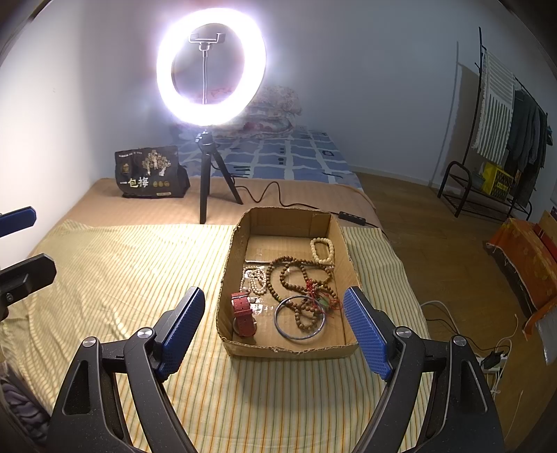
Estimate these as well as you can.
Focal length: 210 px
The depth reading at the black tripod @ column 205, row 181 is 454 mm.
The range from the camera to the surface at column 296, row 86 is 1337 mm.
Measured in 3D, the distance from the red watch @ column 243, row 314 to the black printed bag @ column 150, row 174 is 497 mm.
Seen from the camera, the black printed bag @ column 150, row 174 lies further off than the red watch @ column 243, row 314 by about 290 mm.
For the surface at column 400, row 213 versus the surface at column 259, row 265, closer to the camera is the surface at column 259, row 265.
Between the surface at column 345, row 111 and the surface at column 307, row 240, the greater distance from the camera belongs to the surface at column 345, row 111.
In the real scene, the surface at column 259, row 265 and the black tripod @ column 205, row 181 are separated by 231 mm, point to point.
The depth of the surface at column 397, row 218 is 1172 mm.
